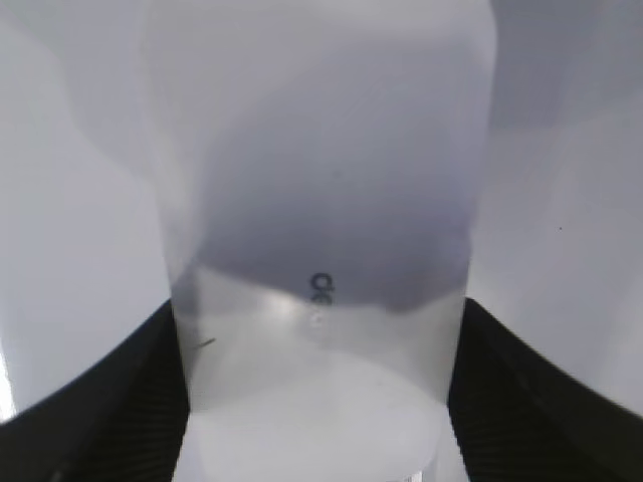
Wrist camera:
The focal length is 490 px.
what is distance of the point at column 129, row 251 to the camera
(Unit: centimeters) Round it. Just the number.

22

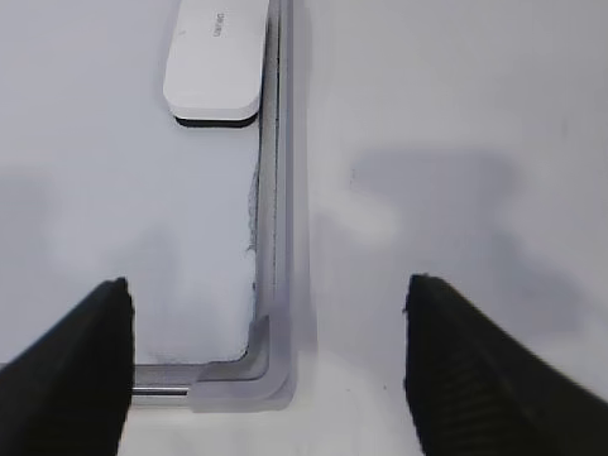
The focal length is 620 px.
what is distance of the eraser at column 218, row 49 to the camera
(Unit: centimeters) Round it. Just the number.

39

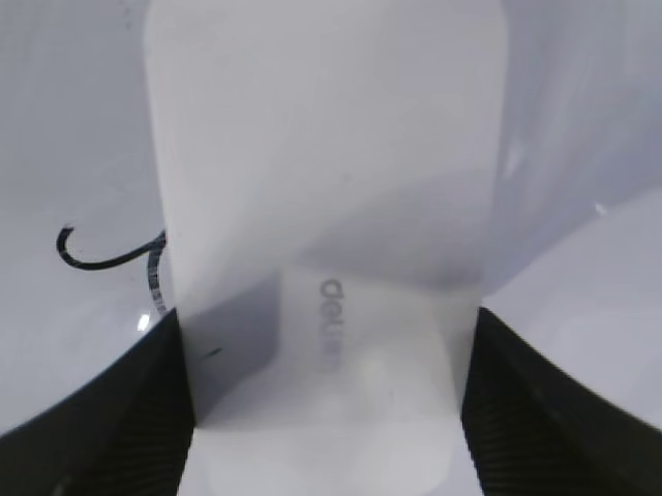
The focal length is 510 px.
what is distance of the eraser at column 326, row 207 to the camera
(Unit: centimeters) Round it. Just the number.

9

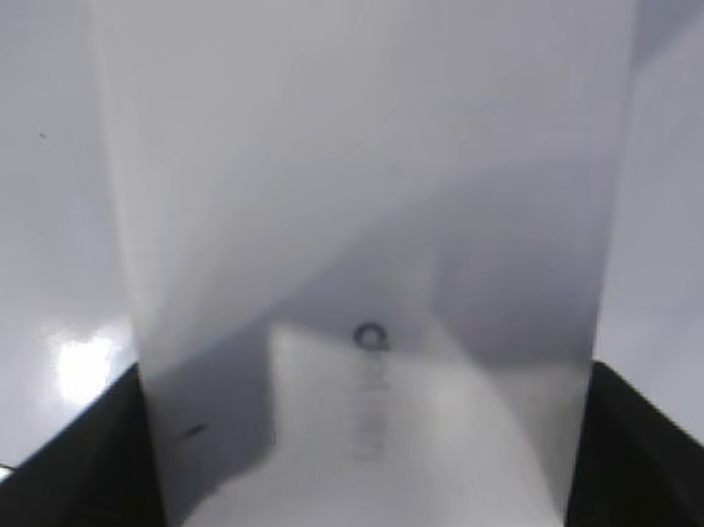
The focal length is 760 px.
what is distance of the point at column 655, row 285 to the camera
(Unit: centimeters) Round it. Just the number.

21

